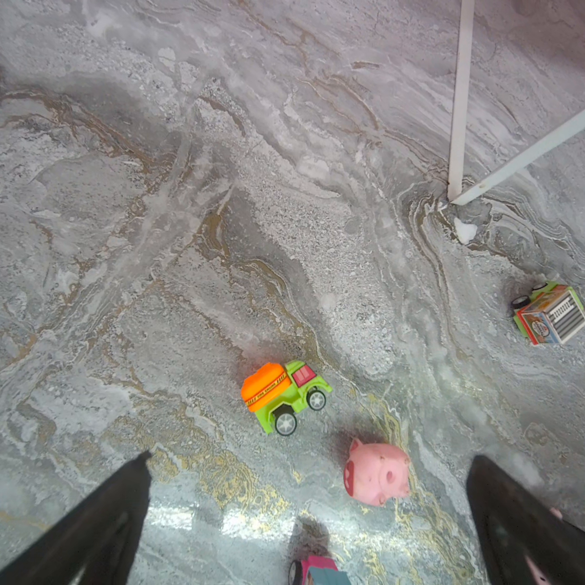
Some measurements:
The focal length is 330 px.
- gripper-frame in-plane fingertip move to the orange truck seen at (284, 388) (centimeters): 1.4 to the left, 5.2 down
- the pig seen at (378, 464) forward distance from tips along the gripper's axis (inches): 2.8
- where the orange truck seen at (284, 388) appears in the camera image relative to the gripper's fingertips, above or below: above
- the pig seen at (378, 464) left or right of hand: right
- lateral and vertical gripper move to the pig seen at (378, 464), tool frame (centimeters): 4.3 to the right, 9.3 down
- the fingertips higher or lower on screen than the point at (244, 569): higher
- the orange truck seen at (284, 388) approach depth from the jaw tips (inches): 3.5
